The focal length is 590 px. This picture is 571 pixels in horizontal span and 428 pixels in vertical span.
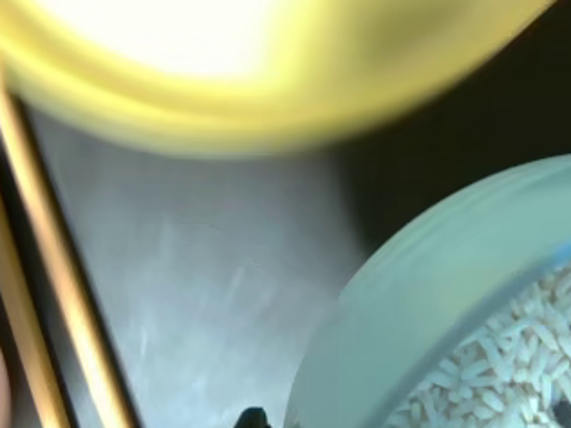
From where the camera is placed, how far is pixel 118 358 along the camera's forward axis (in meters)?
0.16

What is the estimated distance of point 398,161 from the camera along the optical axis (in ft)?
0.49

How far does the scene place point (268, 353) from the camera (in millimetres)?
160

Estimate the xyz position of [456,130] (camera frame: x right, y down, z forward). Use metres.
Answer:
(0.042, -0.020, 0.147)

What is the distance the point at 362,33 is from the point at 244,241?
0.194 feet

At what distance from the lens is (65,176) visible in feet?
0.50

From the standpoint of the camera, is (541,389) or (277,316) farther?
(277,316)

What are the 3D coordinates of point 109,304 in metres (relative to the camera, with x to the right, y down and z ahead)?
(-0.048, 0.025, 0.159)

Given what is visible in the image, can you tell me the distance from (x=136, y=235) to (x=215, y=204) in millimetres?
23

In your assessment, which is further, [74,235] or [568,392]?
[74,235]

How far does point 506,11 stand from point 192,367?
12.1 centimetres

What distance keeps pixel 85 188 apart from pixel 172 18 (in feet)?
0.16

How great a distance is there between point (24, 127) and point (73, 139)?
1.3 cm

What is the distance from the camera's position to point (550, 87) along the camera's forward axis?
0.14 metres

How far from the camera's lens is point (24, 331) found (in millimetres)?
160

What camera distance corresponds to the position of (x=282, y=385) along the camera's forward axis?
0.528 feet

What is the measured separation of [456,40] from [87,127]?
0.09 meters

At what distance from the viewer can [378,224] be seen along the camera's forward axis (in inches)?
5.99

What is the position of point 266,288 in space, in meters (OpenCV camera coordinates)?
(-0.005, 0.020, 0.156)

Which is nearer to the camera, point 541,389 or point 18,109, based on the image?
point 541,389

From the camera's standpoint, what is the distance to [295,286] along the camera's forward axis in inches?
6.14
